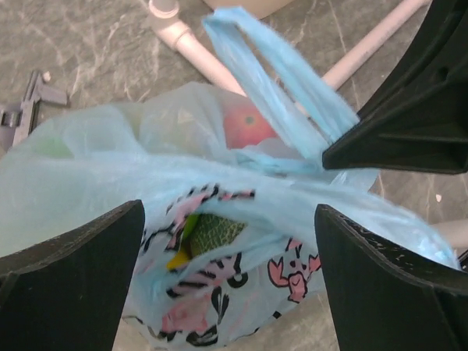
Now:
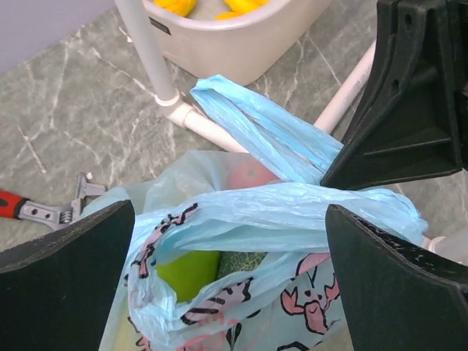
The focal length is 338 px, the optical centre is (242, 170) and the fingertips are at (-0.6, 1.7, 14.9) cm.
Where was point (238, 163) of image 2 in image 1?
[236, 106]
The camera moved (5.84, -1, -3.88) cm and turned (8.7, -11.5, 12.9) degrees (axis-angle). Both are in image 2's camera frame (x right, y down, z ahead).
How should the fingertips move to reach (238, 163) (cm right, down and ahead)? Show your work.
Match in image 1: (236, 106)
Lens distortion: small
Corrected for the turn = (236, 106) rotated by (-8.7, 11.5, -12.9) degrees = (295, 153)
Disparity in x = 295 - 238 = 57 px
Pixels from centre = 295 - 242 = 53 px
Depth = (focal length * move right - pixels from centre * move ahead) / disparity = (338 * 5.84 - 53 * (-3.88)) / 57 = (1973.92 - (-205.64)) / 57 = 2179.56 / 57 = 38.2 cm
Right of the camera = (x - centre x) * depth / focal length = (238 - 242) * 38.2 / 338 = -0.5 cm
Down from the camera = (y - centre y) * depth / focal length = (163 - 170) * 38.2 / 338 = -0.8 cm
Offset = (right, down, depth) - fingertips = (-0.5, -0.8, 38.2) - (-0.6, 1.7, 14.9) = (0.1, -2.5, 23.3) cm
Between the fingers? no
